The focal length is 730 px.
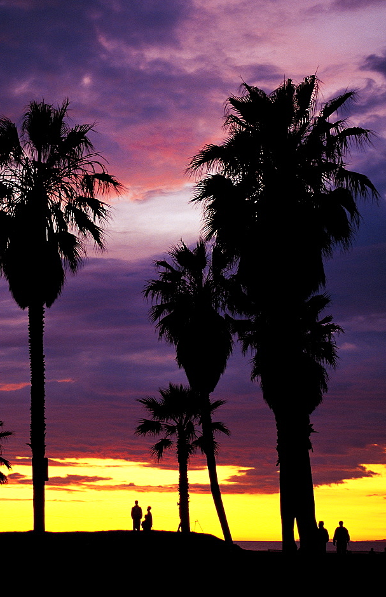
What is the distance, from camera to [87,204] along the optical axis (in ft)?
85.7

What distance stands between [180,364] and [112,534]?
14133 millimetres

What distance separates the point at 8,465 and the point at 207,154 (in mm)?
28822

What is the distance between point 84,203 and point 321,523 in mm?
14066

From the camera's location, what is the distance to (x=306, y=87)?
22.2m

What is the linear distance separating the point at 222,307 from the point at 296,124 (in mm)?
13509

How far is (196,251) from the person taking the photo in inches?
1401

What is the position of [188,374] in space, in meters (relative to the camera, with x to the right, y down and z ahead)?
(-0.20, 3.44, 33.16)

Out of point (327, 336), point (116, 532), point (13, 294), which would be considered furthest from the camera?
point (327, 336)

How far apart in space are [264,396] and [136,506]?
6945 millimetres

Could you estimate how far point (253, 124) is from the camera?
21.8m

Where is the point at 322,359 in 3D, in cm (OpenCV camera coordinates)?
(529, 248, 2988)

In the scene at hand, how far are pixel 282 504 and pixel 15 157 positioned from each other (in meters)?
16.4

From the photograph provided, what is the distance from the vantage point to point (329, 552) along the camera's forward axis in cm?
3378

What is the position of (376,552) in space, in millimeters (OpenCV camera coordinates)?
(8238, 11416, 32805)

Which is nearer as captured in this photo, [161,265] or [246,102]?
[246,102]

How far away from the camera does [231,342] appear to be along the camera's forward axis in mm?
33523

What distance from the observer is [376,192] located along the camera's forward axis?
21428 mm

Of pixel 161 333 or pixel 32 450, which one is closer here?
pixel 32 450

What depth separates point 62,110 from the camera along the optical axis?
26.1 metres

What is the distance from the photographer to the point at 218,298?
3437 centimetres

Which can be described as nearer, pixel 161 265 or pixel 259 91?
pixel 259 91

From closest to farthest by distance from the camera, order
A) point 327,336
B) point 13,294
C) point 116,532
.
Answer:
point 116,532 → point 13,294 → point 327,336
